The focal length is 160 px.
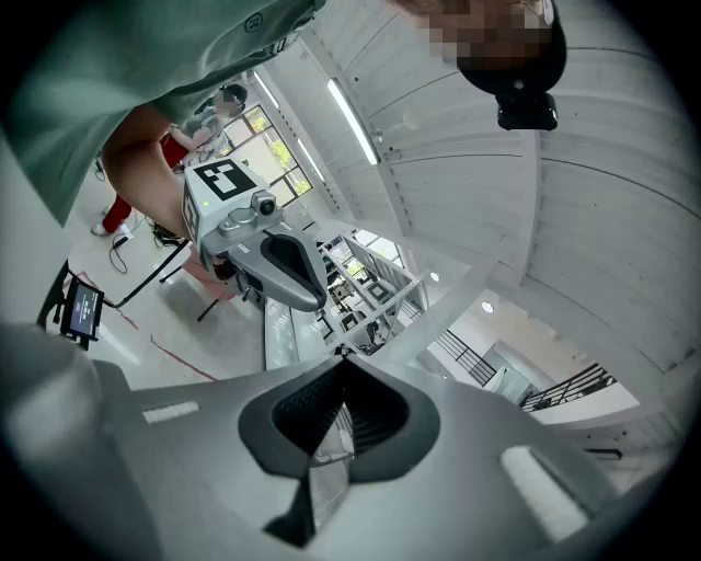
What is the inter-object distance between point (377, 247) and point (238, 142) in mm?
7059

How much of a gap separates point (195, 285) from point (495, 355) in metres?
10.01

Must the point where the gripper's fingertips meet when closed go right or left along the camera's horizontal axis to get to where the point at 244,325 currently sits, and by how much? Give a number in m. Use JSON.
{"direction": "left", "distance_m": 1.504}

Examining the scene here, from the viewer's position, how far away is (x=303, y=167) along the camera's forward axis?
18.789 feet

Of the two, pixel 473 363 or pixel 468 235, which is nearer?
pixel 468 235

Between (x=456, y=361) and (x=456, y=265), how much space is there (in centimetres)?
609.1

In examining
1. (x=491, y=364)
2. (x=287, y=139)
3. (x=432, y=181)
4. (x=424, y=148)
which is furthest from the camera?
(x=491, y=364)

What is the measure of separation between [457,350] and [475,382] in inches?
64.28

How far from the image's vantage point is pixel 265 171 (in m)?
5.41

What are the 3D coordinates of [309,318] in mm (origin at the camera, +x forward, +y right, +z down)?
(2591, -639, 661)

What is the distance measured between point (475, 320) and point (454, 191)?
7.45 m

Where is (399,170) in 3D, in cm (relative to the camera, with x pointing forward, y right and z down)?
(236.2, 81.2, -173.4)

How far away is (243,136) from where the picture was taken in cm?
447.9

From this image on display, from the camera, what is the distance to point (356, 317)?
1.91 m

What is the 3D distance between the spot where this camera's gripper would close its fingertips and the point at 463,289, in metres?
2.21

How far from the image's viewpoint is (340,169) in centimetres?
401.6

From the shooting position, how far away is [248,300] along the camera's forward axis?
266.6 centimetres

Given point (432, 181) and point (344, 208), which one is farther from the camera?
point (344, 208)

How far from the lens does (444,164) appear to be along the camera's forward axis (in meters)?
1.63

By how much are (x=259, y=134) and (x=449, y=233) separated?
7.25 metres

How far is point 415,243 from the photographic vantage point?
2933mm

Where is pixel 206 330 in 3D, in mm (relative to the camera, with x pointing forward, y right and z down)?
(1441, -1560, 582)

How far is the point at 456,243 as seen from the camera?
237.2cm

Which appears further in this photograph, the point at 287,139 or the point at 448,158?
the point at 287,139

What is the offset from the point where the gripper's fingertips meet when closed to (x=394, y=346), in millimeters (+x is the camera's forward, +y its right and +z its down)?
(1667, 528, 739)

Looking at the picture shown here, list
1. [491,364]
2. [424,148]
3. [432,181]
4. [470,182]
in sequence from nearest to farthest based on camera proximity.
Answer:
1. [470,182]
2. [424,148]
3. [432,181]
4. [491,364]

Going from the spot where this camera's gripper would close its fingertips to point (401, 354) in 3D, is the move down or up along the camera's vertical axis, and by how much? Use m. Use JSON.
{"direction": "down", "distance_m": 0.788}
